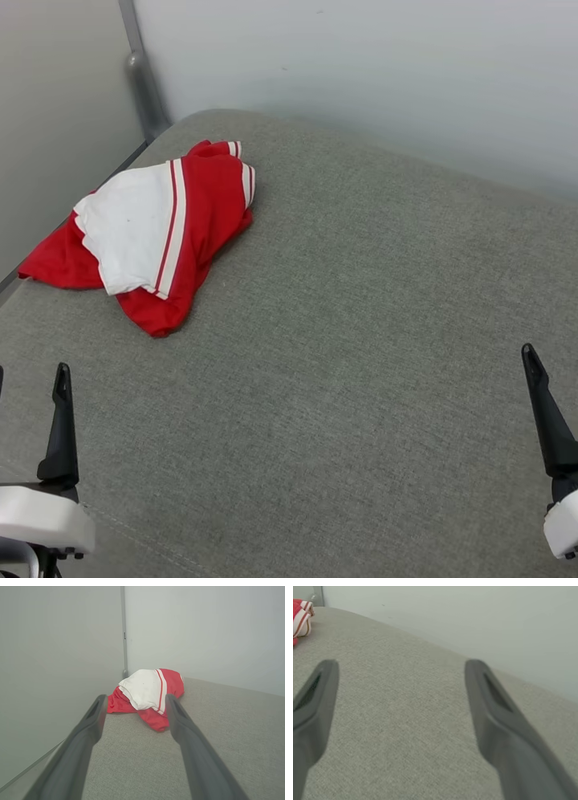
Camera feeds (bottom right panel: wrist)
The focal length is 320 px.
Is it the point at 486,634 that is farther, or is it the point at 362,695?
the point at 486,634

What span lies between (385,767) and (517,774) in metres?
0.240

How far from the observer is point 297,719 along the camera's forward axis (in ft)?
0.259

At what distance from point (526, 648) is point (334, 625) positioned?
1.199 feet

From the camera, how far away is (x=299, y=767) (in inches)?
2.92

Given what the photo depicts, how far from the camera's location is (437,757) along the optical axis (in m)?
0.318

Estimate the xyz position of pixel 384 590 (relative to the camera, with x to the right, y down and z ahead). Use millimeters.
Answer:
(-134, -267, 792)

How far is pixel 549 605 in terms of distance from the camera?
564 millimetres

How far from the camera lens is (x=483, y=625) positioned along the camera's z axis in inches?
26.03

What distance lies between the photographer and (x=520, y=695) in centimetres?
43.5

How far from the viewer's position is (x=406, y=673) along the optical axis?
1.419 feet

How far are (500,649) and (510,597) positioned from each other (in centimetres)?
11.1

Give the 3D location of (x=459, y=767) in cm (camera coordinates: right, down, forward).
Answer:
(2.1, 6.8, 31.1)

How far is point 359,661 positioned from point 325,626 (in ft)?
0.472

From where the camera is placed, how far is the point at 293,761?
72 millimetres

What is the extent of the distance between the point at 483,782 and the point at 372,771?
0.330 ft

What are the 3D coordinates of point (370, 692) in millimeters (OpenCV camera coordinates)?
(-81, -1, 388)

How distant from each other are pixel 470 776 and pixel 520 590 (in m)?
0.402

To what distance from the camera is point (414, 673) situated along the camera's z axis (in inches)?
17.27
